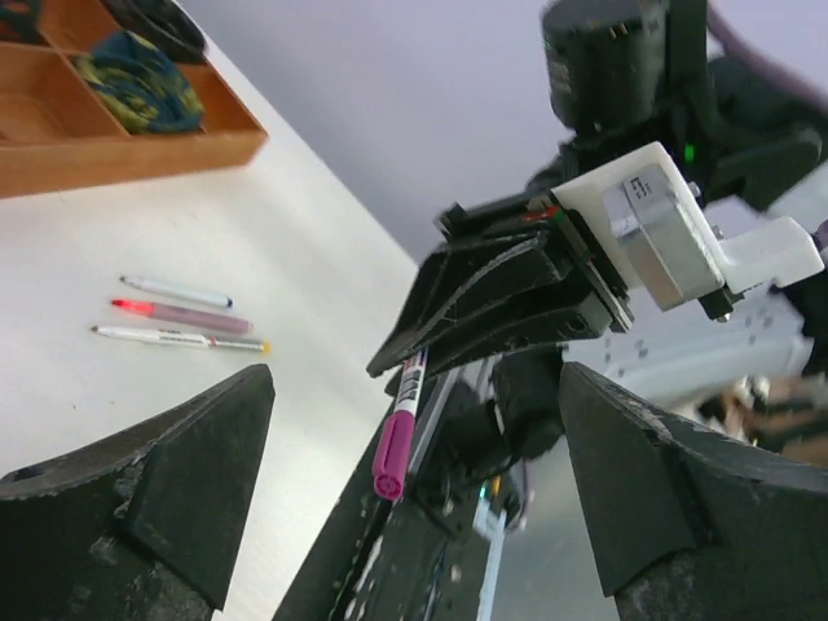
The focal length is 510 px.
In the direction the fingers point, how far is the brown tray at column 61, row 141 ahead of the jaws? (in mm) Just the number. 215
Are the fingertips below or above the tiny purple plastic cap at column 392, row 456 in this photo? above
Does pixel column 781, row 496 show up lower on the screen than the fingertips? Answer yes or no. yes
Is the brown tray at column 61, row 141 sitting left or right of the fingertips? left
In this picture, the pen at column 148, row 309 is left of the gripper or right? left
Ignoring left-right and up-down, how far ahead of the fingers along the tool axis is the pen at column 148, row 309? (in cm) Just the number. 15
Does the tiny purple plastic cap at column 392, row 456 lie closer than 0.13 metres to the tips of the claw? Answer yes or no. yes
